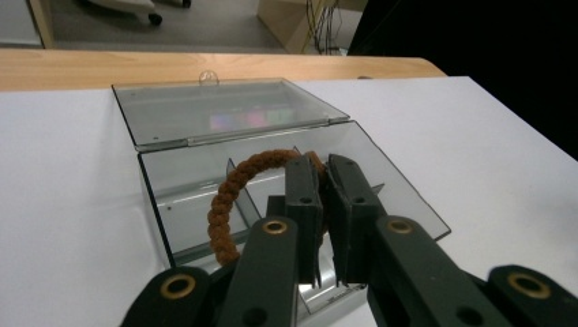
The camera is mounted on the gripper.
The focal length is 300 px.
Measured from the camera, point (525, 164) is 40.8 centimeters away.
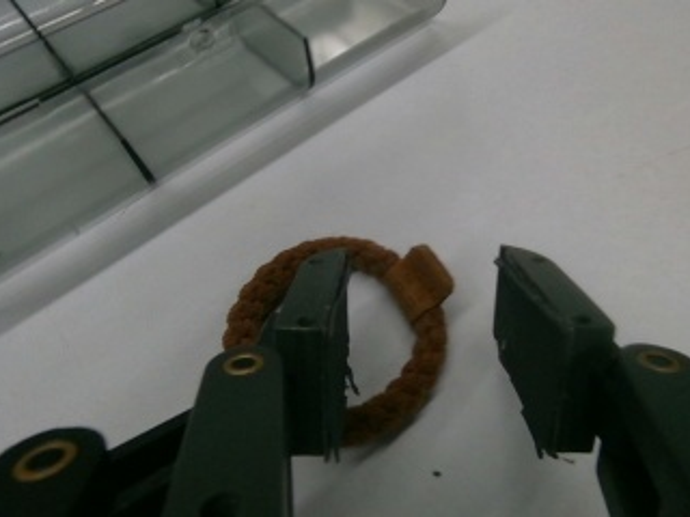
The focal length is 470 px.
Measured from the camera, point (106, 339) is 12.6 centimeters away.
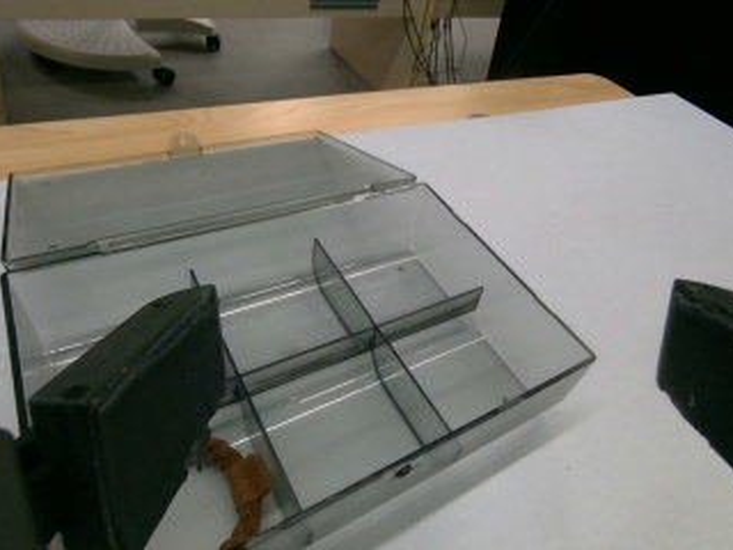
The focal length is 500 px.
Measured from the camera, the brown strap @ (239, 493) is 17.1 centimeters away.
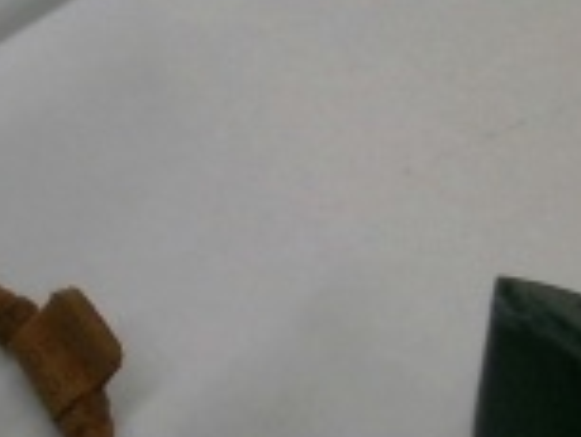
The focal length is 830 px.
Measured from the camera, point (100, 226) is 14.1 centimeters away.
